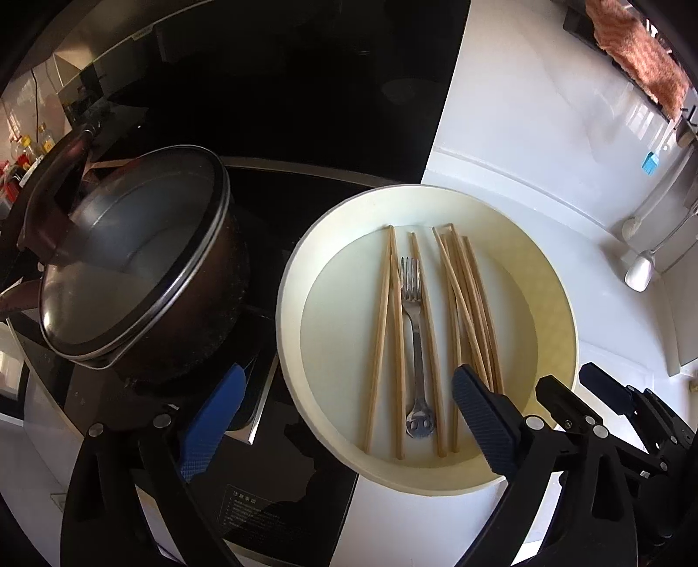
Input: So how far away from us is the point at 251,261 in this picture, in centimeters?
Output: About 23.7 centimeters.
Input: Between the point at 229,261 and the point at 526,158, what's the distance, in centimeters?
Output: About 44.4 centimeters.
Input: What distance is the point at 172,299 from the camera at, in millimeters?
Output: About 115 millimeters.
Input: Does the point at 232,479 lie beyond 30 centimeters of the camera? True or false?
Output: False.
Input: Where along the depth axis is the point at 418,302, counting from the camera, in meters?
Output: About 0.258 meters.
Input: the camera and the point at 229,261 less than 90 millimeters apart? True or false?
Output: False.
